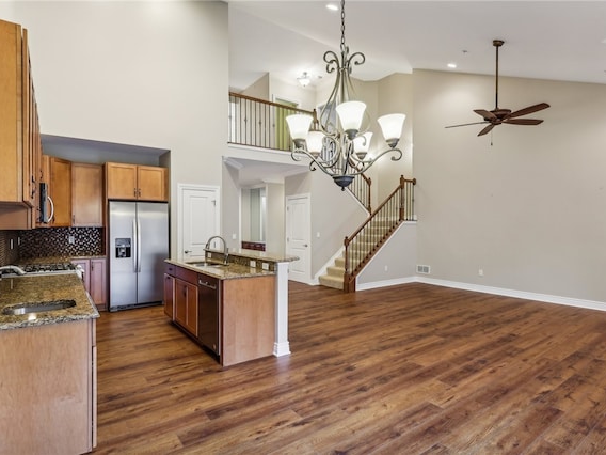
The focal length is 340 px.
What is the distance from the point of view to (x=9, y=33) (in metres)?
1.60

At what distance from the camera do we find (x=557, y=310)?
18.7 ft

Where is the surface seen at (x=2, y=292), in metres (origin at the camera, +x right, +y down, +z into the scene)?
(-2.39, 0.51, 2.64)

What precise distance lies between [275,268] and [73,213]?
381 cm

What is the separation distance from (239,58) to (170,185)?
14.2 ft

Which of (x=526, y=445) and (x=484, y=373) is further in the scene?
(x=484, y=373)

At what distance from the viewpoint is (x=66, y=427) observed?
1958 millimetres

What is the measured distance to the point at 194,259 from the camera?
484 cm

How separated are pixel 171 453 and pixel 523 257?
683cm

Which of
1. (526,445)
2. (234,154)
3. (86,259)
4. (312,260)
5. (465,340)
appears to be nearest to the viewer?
(526,445)

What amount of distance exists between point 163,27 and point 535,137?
6.91 metres

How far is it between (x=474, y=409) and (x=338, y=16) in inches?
224

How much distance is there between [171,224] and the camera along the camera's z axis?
5838 millimetres

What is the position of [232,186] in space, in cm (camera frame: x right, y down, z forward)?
(-144, -83, 681)

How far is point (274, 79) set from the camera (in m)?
9.19

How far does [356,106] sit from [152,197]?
4256mm

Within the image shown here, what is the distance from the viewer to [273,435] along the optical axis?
2287 millimetres

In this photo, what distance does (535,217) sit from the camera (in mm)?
6440

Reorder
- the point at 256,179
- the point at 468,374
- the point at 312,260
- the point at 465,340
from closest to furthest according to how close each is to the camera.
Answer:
the point at 468,374 < the point at 465,340 < the point at 312,260 < the point at 256,179

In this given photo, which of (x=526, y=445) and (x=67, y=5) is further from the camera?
(x=67, y=5)

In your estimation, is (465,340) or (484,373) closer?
(484,373)

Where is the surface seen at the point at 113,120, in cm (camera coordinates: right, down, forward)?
(-295, -167, 520)

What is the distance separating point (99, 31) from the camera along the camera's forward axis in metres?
5.05
